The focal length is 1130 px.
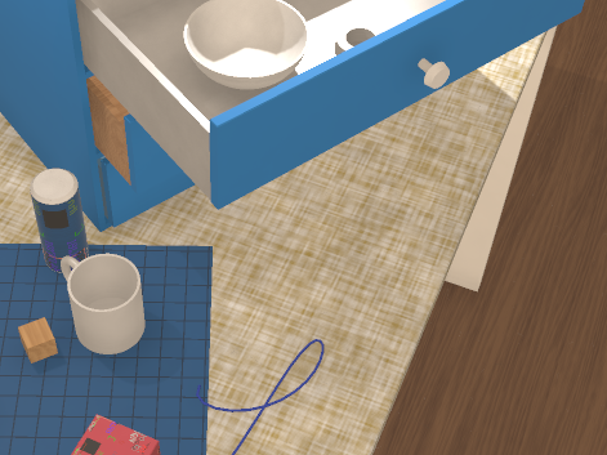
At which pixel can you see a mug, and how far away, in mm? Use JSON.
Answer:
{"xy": [105, 291], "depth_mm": 1300}

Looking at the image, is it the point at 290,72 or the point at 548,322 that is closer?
the point at 290,72

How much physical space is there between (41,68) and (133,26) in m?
0.122

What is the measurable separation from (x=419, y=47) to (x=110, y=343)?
1.540 feet

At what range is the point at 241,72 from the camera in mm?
1181

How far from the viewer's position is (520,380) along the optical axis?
2081 millimetres

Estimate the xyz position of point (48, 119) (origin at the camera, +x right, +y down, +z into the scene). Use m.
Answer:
(-0.302, -0.128, 1.332)

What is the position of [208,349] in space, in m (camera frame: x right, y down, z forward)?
(-0.108, 0.139, 1.276)

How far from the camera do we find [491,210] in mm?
2023

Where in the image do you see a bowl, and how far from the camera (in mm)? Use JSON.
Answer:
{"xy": [246, 40], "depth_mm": 1211}

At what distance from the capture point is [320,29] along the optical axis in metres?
1.237

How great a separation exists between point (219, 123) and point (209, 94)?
0.186 metres

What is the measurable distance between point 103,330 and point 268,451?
22.3cm

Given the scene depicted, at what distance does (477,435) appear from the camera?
6.576 feet

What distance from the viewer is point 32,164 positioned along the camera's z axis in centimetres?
144.1

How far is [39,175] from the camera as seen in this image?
4.104 ft

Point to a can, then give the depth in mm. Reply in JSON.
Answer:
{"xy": [59, 217], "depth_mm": 1250}

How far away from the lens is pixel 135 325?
1.253m
